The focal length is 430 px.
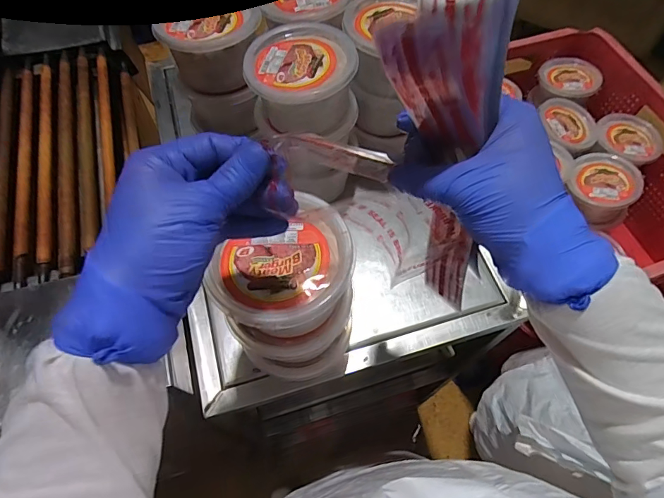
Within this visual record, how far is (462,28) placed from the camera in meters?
0.216

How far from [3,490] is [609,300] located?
0.303 m

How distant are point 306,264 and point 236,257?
2.27 inches

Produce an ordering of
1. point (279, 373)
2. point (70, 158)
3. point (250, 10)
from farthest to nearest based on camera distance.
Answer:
point (70, 158)
point (250, 10)
point (279, 373)

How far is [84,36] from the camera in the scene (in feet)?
2.177

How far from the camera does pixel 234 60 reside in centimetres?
49.1

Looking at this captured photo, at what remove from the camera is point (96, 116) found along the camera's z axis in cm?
60.6

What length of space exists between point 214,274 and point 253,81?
0.225m

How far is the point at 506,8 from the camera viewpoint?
208mm

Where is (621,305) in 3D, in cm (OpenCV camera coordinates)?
(15.0, 2.9, 22.2)

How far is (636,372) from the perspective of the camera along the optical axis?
22.8 centimetres

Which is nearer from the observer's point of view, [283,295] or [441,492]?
[441,492]

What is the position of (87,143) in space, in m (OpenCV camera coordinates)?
(-0.334, -0.144, 0.584)

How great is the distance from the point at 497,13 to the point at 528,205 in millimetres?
96

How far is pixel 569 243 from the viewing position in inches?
8.73

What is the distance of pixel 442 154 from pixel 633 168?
0.698 m

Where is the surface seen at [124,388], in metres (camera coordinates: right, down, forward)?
(-0.099, 0.067, 0.205)

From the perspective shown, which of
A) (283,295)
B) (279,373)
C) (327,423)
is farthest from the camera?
(327,423)

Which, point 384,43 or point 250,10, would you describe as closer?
point 384,43

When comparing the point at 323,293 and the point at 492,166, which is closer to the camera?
the point at 492,166

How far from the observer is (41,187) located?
0.541 metres

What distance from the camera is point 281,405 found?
31.26 inches

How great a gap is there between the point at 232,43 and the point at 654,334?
1.541 ft
